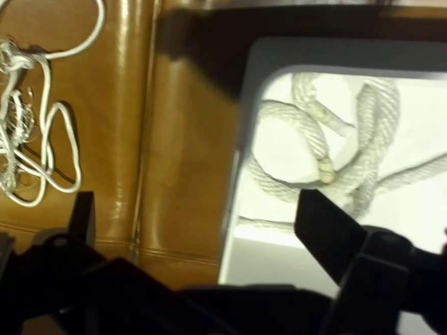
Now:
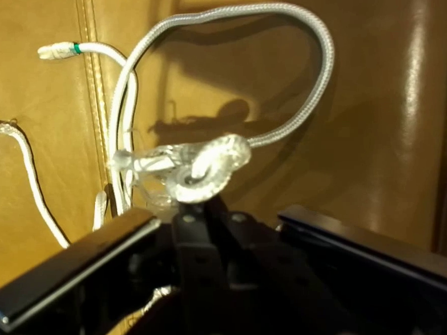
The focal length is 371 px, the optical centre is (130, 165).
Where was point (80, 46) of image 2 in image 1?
out of view
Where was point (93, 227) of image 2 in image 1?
out of view
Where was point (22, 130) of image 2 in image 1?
out of view
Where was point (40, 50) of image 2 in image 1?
out of view
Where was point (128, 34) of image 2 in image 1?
out of view
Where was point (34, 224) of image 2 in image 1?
out of view
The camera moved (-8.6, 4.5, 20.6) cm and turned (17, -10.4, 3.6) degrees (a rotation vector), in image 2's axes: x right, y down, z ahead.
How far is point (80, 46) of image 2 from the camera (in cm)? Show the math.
Match in image 1: out of view, so can't triangulate
Estimated depth ≈ 26.9 cm
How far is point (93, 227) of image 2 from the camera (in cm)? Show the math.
Match in image 1: out of view, so can't triangulate
Estimated depth ≈ 29.1 cm
